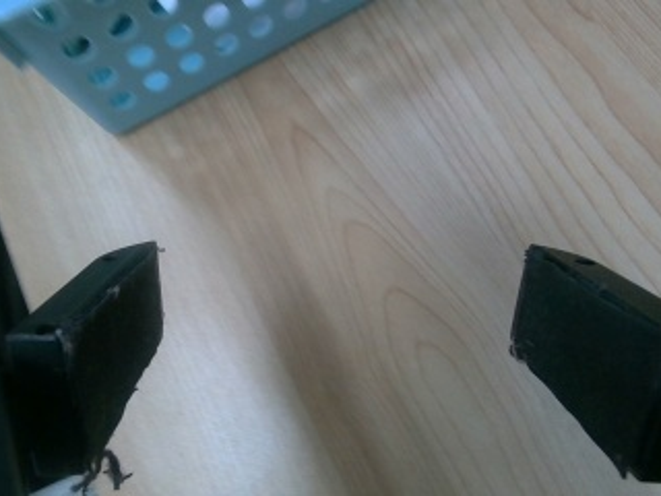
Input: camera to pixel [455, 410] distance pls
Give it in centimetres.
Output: Pixel [455, 410] appears at a camera distance of 15.7cm.
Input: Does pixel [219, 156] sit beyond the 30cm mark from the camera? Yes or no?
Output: No
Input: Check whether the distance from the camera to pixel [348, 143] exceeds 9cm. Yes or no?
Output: Yes
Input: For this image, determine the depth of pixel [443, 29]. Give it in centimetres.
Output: Looking through the camera, pixel [443, 29] is about 19.3cm away.
